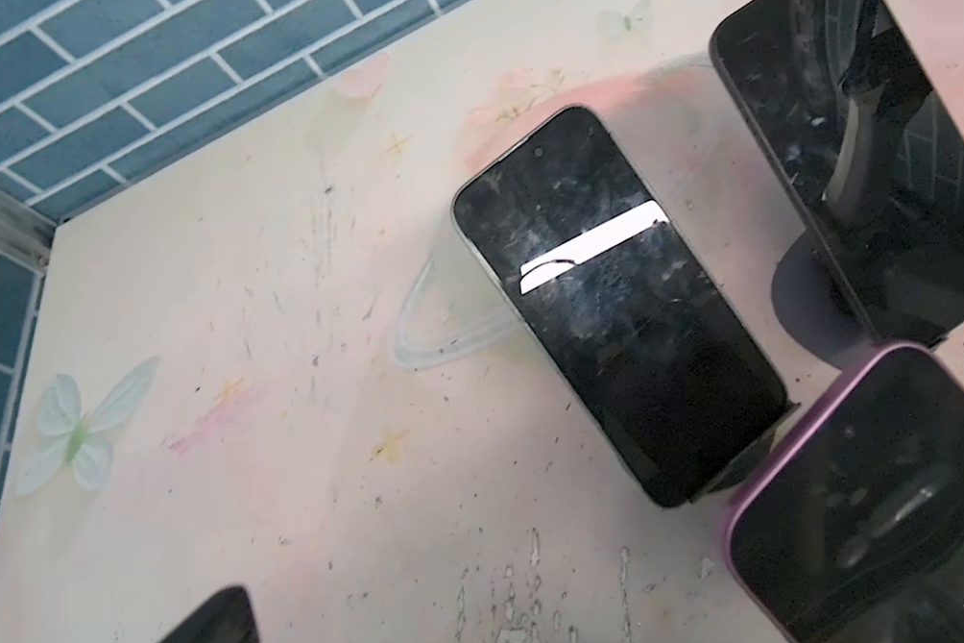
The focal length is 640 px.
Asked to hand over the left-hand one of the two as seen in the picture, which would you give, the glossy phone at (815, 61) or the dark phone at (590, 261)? the dark phone
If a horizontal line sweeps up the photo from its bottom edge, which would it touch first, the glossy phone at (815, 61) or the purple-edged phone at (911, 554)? the purple-edged phone
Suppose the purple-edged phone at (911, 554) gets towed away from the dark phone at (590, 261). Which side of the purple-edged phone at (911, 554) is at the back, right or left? left
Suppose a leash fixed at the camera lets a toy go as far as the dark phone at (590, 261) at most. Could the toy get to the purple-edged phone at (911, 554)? yes
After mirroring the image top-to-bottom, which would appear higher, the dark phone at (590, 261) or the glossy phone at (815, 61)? the dark phone
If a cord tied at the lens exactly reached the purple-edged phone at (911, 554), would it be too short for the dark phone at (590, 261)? yes
